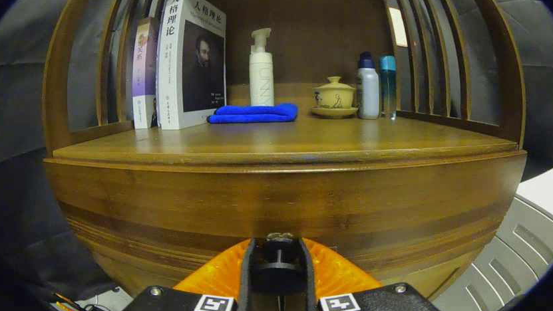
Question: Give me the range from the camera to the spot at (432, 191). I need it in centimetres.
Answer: About 13.4 centimetres.

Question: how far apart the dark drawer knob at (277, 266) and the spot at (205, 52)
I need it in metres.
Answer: About 0.371 metres.

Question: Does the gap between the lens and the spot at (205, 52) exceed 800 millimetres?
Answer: No.

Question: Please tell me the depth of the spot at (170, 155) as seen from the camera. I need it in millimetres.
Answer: About 144 millimetres.

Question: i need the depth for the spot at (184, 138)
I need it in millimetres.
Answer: About 208 millimetres.

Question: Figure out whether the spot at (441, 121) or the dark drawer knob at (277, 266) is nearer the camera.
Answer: The dark drawer knob at (277, 266).

